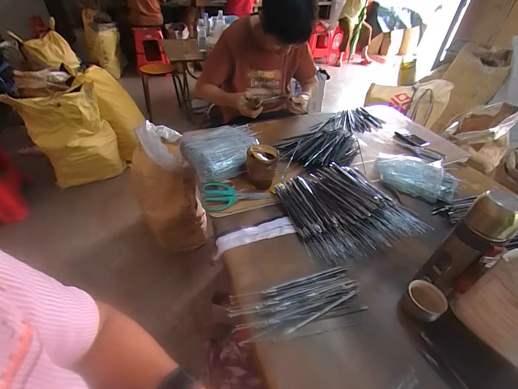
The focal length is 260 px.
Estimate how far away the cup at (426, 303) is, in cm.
47.5
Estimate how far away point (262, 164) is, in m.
0.694
